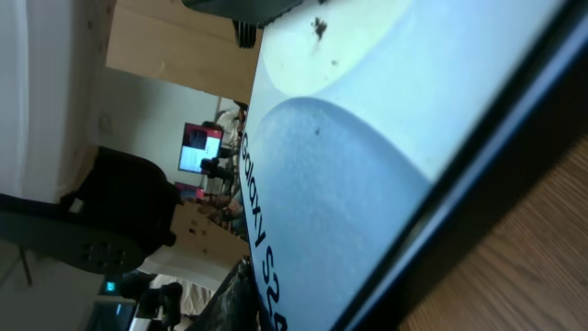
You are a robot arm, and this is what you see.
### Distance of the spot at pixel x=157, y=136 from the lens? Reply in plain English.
About 3681 millimetres.

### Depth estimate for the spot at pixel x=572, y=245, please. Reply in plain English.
Depth: 245 millimetres.

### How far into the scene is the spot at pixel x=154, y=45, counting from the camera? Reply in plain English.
It's about 744 millimetres away.

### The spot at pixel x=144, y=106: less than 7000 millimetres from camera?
Yes

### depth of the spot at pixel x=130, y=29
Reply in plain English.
Close to 722 millimetres.

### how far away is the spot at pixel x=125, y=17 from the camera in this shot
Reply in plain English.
Approximately 713 millimetres.

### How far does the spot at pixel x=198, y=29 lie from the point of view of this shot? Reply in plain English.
Somewhere near 750 millimetres.

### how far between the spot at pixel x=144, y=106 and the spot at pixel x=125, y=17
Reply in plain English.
3240 millimetres or so.

